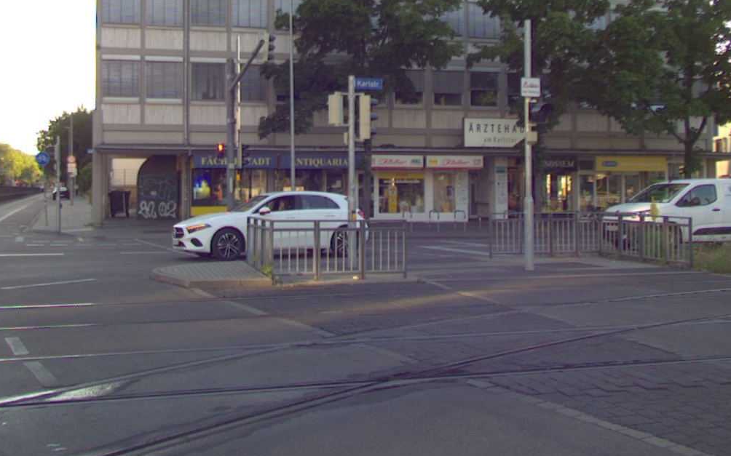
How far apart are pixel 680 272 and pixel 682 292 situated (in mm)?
2774

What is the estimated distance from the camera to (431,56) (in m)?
26.0

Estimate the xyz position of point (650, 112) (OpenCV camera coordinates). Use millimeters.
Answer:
(11792, -4777, 31904)

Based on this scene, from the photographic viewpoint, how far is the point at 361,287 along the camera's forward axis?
446 inches

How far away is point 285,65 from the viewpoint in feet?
99.6

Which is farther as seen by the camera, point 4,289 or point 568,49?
point 568,49

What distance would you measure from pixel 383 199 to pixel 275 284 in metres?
21.4

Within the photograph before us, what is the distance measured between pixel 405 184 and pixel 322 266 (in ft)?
62.0

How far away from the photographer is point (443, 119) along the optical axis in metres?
32.8

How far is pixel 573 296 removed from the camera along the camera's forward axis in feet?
36.1

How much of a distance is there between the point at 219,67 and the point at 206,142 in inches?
125

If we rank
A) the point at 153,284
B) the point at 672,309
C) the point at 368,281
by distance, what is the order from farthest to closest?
the point at 368,281
the point at 153,284
the point at 672,309

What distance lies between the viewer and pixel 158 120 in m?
28.9

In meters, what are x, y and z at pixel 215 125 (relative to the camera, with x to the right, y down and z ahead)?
(-6.31, -4.16, 29.68)

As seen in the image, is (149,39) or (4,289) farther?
(149,39)

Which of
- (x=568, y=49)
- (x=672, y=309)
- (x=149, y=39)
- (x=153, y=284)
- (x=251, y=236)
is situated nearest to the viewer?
(x=672, y=309)

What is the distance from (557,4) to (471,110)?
7.26 m

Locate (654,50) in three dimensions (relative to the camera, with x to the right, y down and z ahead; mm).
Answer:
(11462, -6978, 30350)

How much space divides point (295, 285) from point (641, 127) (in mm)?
21489

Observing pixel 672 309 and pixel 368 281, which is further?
pixel 368 281

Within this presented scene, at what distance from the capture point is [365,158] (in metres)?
31.8

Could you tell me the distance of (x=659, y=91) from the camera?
2971 cm

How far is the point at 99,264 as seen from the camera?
14326mm
